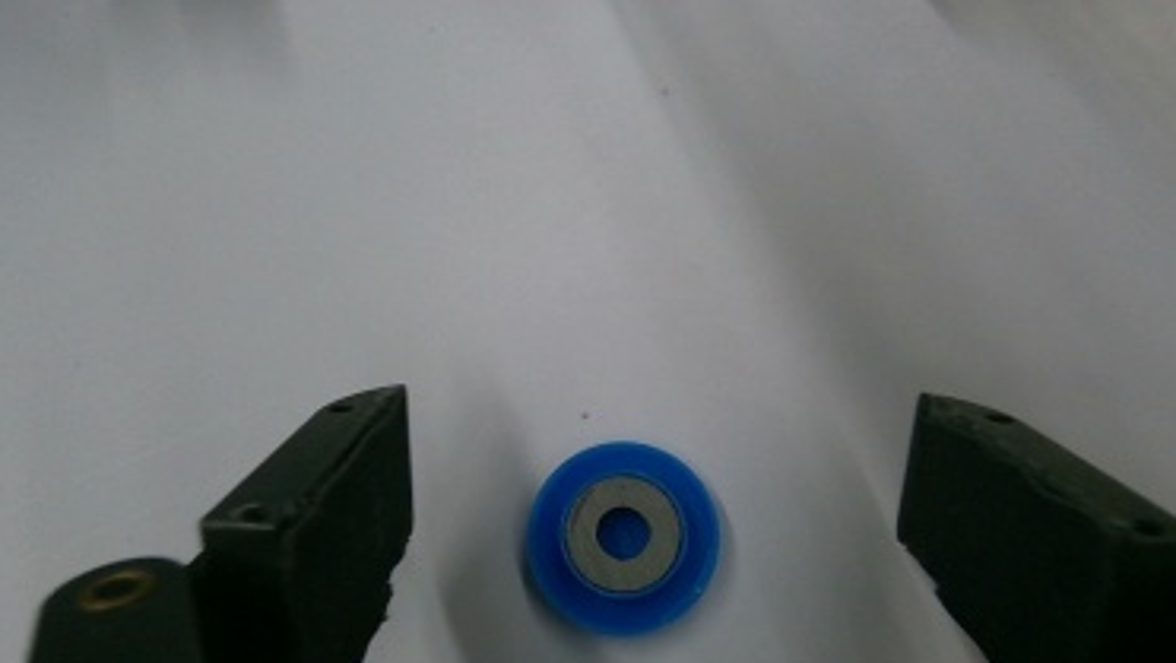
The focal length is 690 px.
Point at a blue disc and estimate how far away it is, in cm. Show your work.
Position in the image: (626, 591)
Edges: (527, 537), (717, 537)
Size in pixels = 717 - 527 = 190 px
Real size ≈ 2.9 cm
Depth = focal length · real size / size in pixels = 690 · 2.9 / 190 = 10.5 cm
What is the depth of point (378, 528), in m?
0.08
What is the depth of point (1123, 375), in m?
0.12
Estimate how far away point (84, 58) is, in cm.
16.0
